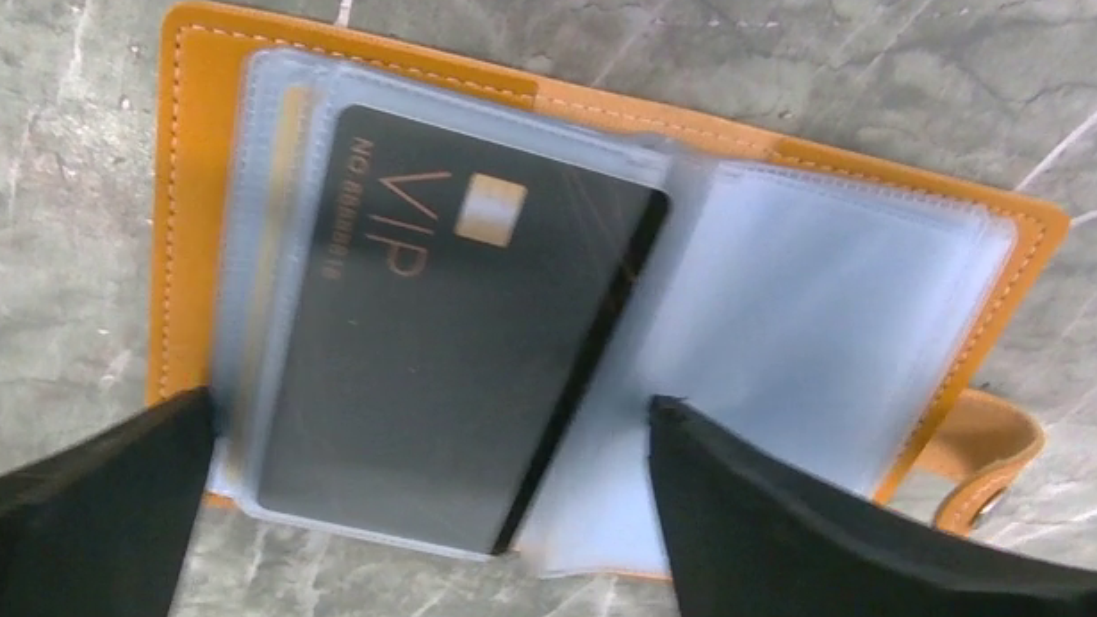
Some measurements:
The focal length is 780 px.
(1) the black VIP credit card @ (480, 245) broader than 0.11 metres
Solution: No.
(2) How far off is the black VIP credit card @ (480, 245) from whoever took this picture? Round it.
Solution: 0.13 metres.
